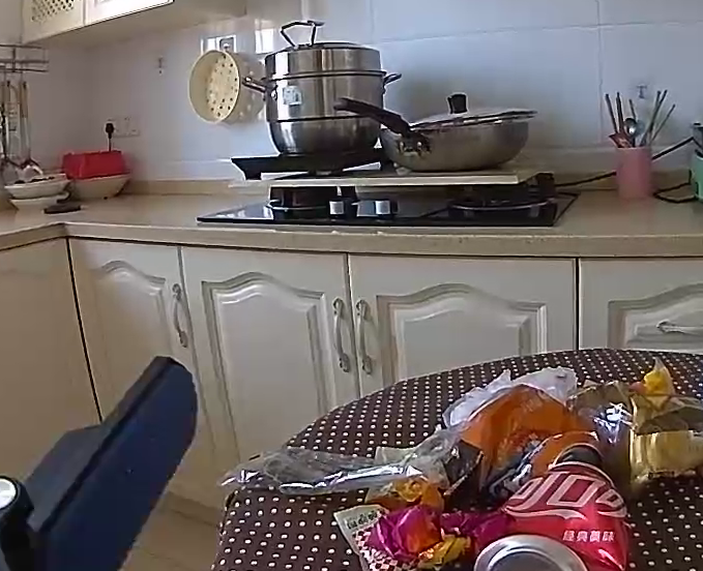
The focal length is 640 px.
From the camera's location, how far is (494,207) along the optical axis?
1226mm

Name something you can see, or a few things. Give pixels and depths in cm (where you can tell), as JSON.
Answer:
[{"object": "clear crinkled wrapper", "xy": [315, 468]}, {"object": "orange bag", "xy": [522, 419], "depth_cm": 46.7}, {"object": "pink foil wrapper", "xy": [418, 538], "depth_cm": 35.8}, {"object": "dented red can", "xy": [558, 543], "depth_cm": 30.5}]

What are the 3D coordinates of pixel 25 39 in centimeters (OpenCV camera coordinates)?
(-113.6, -76.3, 184.8)

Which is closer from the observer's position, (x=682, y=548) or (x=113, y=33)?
(x=682, y=548)

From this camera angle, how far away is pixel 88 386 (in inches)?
63.14

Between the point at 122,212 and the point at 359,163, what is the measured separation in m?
0.692

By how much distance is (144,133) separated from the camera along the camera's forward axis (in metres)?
2.070

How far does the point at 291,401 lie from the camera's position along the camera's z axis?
1.299m

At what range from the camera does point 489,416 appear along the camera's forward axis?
459mm

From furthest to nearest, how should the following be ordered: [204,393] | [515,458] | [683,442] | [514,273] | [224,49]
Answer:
[224,49]
[204,393]
[514,273]
[515,458]
[683,442]

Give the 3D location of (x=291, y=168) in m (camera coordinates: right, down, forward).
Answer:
(-0.133, -0.252, 1.375)

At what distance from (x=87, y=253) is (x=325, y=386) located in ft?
2.303

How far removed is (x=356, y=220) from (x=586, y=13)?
2.487 feet

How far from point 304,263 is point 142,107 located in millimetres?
1199

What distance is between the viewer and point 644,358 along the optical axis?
64.9cm

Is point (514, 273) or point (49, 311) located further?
point (49, 311)

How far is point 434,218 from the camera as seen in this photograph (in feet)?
3.868

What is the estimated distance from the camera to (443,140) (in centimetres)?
117.8
